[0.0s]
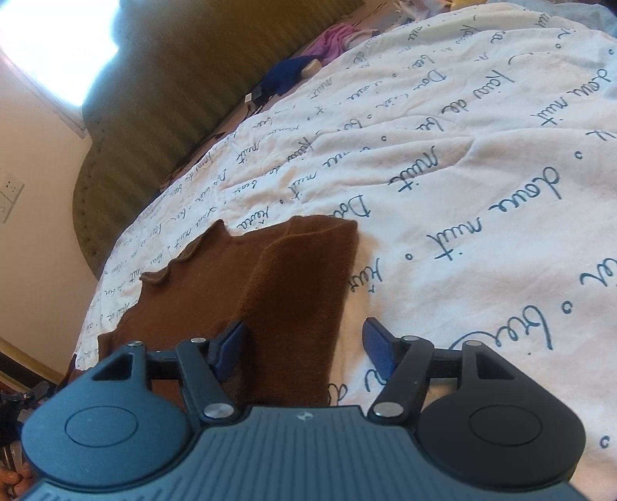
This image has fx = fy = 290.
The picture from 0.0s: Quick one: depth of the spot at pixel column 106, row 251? Depth: 869 millimetres.
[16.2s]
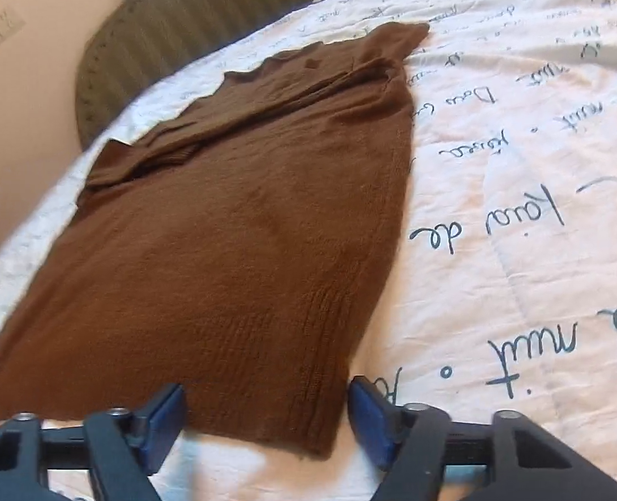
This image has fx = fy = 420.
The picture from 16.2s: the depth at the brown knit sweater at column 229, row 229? Maybe 263 millimetres.
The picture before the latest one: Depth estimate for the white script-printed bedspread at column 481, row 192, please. 144 millimetres, roughly.
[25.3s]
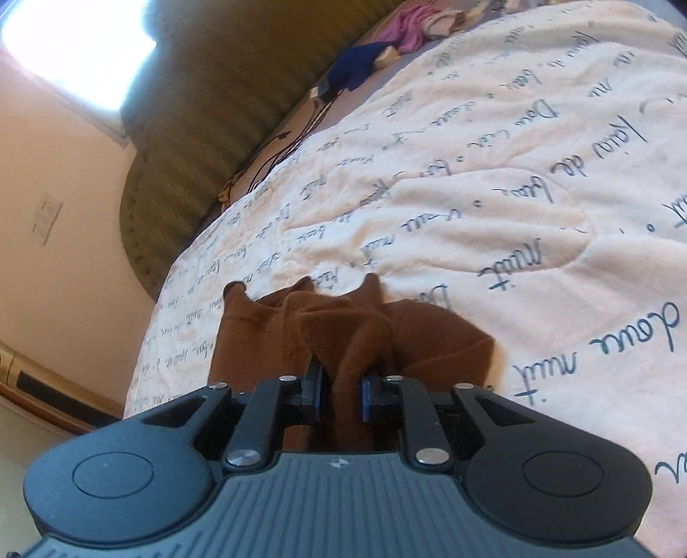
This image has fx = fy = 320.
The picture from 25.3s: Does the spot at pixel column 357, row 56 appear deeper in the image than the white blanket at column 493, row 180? yes
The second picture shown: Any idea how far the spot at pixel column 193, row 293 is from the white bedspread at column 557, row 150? Estimated: 211 millimetres.
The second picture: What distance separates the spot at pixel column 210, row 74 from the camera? About 711 millimetres from the camera.
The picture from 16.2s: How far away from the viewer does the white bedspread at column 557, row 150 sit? Around 185 millimetres.
